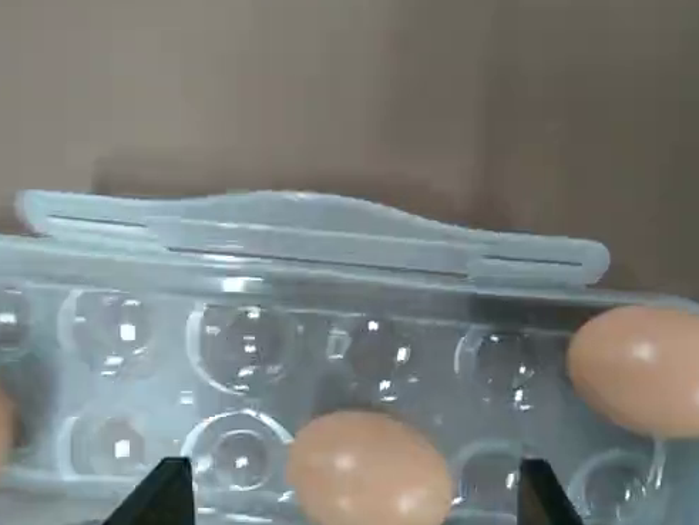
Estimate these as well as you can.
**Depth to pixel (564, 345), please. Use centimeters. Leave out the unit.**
20

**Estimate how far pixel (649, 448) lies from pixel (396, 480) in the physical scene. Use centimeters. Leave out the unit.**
10

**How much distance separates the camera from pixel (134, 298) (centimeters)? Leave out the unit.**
21

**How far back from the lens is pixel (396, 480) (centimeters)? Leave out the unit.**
17

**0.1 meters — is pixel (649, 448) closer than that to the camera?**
No

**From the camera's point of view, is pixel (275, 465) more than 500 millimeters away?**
No

